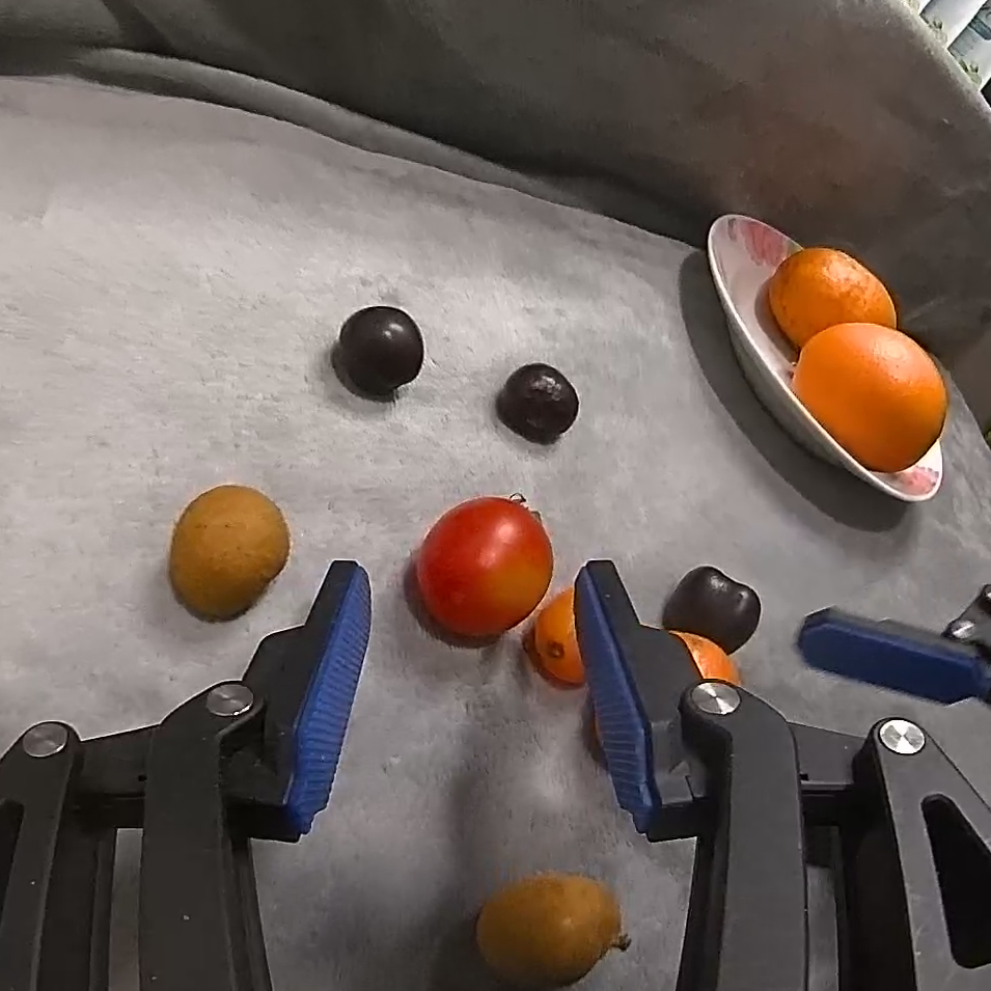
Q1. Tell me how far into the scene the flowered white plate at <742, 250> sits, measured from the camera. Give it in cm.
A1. 31.1 cm

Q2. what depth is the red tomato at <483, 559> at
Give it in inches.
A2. 5.2 in

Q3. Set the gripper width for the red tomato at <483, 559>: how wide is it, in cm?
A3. 3.1 cm

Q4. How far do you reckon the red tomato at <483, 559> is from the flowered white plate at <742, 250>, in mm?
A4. 256 mm

